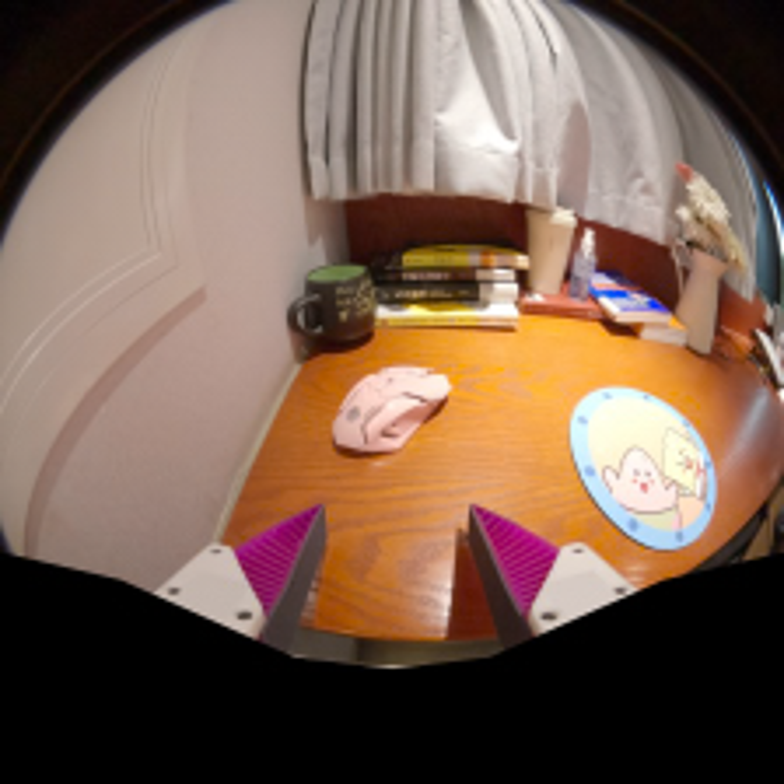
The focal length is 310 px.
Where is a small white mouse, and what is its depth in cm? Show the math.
Pixel: (386, 407)
Endpoints: (359, 381), (411, 428)
Size in the image = √((411 − 359)² + (428 − 381)²) = 70 px
Real size ≈ 6.3 cm
Depth = focal length × real size ÷ size in the image = 310 × 6.3 ÷ 70 = 27.9 cm
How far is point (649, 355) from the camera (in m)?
0.363
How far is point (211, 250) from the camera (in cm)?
18.8
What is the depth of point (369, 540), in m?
0.200
